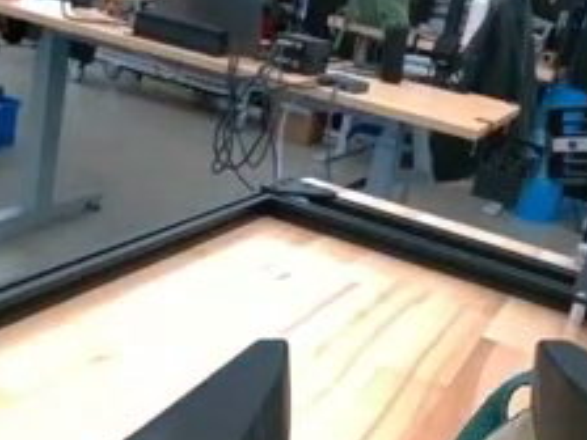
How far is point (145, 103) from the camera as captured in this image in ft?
17.371

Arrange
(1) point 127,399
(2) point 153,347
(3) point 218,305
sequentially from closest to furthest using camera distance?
(1) point 127,399 < (2) point 153,347 < (3) point 218,305

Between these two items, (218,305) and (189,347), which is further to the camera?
(218,305)

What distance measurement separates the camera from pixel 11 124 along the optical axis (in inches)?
142.42

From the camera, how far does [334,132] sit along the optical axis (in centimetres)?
371.7

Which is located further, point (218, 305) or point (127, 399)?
point (218, 305)

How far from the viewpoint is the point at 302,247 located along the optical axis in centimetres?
76.9

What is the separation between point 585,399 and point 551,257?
797 millimetres

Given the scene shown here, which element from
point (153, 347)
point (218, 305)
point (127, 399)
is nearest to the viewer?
point (127, 399)

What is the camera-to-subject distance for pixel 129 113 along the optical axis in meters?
5.021

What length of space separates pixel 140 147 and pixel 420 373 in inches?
152.54

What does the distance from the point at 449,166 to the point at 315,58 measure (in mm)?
822

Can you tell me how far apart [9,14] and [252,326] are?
2202mm

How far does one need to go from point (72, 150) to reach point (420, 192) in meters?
1.705

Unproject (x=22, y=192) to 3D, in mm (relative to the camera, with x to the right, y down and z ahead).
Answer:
(-1030, -103, 3301)

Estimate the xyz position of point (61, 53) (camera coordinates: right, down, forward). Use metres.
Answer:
(-0.792, -0.570, 2.972)

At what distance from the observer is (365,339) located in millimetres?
605

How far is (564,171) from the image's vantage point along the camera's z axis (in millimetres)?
597

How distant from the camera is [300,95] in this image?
7.432ft

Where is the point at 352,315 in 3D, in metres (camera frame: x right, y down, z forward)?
(0.045, 0.072, 0.638)

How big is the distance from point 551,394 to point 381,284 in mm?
626

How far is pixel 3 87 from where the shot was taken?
3665 millimetres
